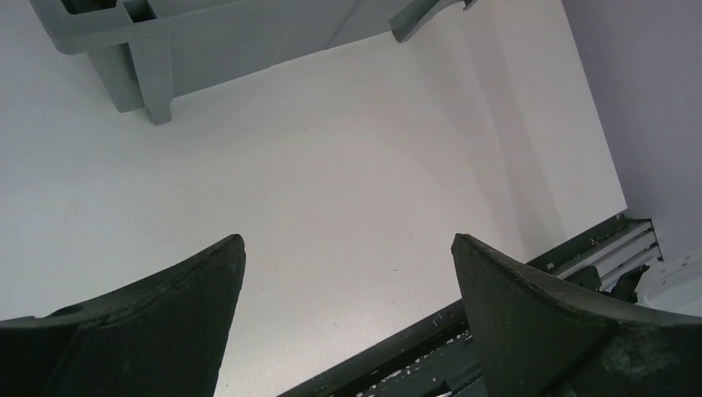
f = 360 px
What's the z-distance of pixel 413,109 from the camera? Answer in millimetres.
475

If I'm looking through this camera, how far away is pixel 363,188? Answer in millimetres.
427

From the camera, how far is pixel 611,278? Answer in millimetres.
613

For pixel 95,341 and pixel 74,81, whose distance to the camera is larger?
pixel 74,81

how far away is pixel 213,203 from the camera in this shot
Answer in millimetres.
352

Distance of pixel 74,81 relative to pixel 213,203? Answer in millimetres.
161

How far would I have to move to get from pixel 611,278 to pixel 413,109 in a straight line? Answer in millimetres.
471

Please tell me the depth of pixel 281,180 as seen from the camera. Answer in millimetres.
385

